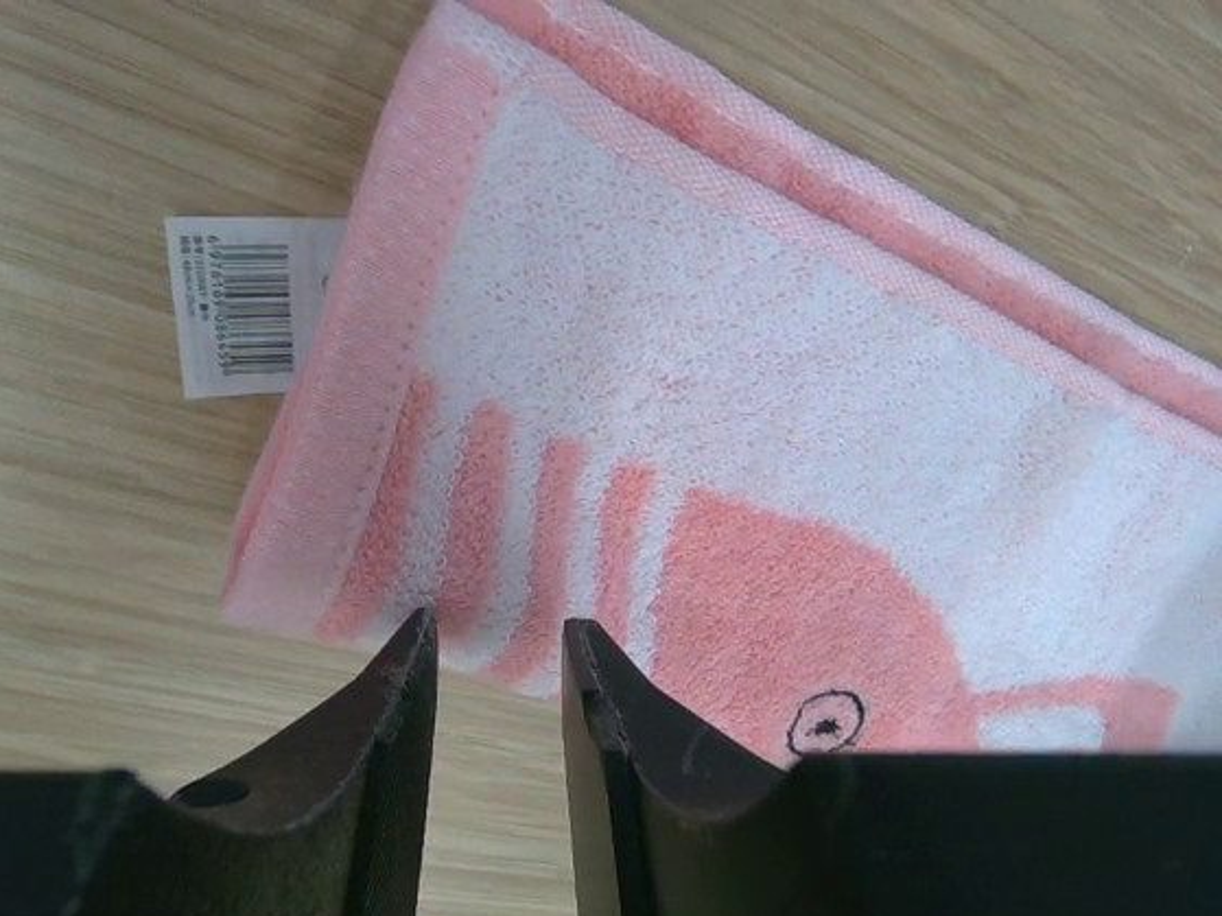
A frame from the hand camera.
What gripper opening do I need for the white barcode label at pixel (248, 274)? Just about 2.4 centimeters.
The towel at pixel (661, 372) to the white barcode label at pixel (248, 274), how far? Estimated: 7.8 centimeters.
At what distance from the camera does the white barcode label at pixel (248, 274) appear? Maybe 14.7 centimeters.
what is distance of the towel at pixel (661, 372) to the camera Roughly 16.7 centimeters.
